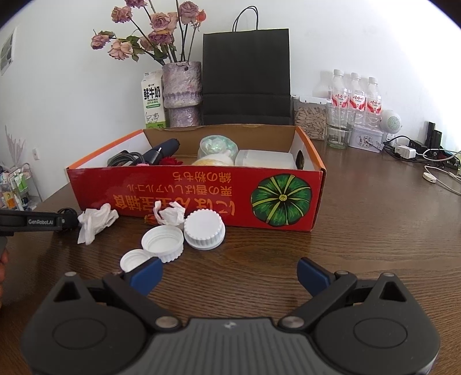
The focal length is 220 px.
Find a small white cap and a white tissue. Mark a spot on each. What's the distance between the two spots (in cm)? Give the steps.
Small white cap: at (204, 227), depth ≈ 20.4 cm
White tissue: at (93, 220), depth ≈ 21.2 cm
Offset across the image ≈ 13.3 cm
Depth offset = 21.2 - 20.4 = 0.8 cm
Straight-line distance = √(offset across the image² + depth offset²) = √(13.3² + 0.8²) = 13.3 cm
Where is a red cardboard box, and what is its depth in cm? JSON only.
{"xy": [248, 197], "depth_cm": 20.8}
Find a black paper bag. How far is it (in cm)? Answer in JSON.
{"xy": [245, 78], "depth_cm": 52.2}
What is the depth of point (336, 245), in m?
0.20
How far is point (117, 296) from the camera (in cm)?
6.6
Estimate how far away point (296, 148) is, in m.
0.34
